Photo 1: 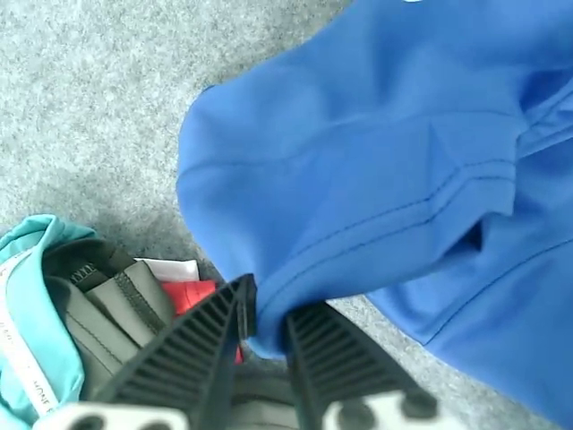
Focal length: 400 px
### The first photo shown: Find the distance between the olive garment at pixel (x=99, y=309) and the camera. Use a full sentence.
The camera is separated from the olive garment at pixel (x=99, y=309) by 20.9 centimeters.

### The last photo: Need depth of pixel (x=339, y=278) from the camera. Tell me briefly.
Along the camera's viewing axis, pixel (x=339, y=278) is 11.3 centimeters out.

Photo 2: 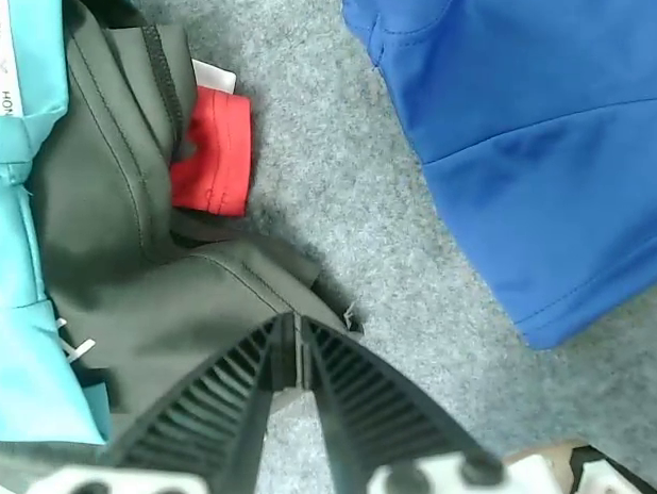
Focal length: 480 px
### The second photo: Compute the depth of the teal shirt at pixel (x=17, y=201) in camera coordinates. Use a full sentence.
The distance from the camera to the teal shirt at pixel (x=17, y=201) is 17.0 centimeters.

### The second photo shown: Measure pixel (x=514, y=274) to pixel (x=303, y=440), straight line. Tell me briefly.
From pixel (x=514, y=274) to pixel (x=303, y=440) it is 13.8 centimeters.

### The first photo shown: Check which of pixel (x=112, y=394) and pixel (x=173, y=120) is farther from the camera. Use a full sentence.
In terms of distance to the camera, between pixel (x=112, y=394) and pixel (x=173, y=120) the larger belongs to pixel (x=173, y=120).

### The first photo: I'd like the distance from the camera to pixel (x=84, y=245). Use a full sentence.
By my estimate, pixel (x=84, y=245) is 24.6 centimeters from the camera.

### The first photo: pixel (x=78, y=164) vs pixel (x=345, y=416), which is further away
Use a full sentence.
Of pixel (x=78, y=164) and pixel (x=345, y=416), the camera is farther from pixel (x=78, y=164).

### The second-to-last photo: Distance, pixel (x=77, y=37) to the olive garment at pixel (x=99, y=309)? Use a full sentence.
A straight line from pixel (x=77, y=37) to the olive garment at pixel (x=99, y=309) would be 16.7 centimeters long.

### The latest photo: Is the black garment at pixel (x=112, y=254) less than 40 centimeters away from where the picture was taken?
yes

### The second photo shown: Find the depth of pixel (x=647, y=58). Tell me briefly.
The image puts pixel (x=647, y=58) at a depth of 20.5 centimeters.

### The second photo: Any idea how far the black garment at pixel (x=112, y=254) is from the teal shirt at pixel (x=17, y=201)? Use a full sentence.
As the crow flies, the black garment at pixel (x=112, y=254) to the teal shirt at pixel (x=17, y=201) is 3.8 centimeters.

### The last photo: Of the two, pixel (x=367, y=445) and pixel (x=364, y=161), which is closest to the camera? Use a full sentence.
Of pixel (x=364, y=161) and pixel (x=367, y=445), the one nearer the lens is pixel (x=367, y=445).

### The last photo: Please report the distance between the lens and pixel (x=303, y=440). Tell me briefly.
The depth of pixel (x=303, y=440) is 25.7 centimeters.

